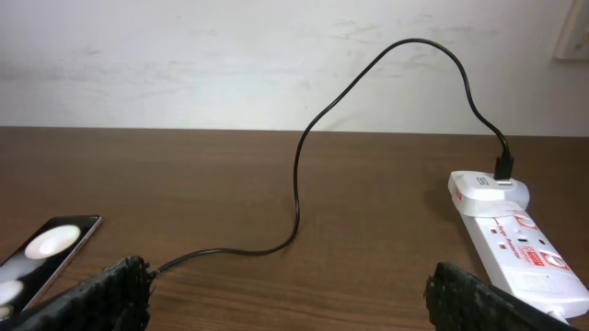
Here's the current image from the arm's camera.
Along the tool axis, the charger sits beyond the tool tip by 36 centimeters.
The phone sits 35 centimeters from the camera.
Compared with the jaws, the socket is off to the right.
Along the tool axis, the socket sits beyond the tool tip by 18 centimeters.
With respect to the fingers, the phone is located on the left.
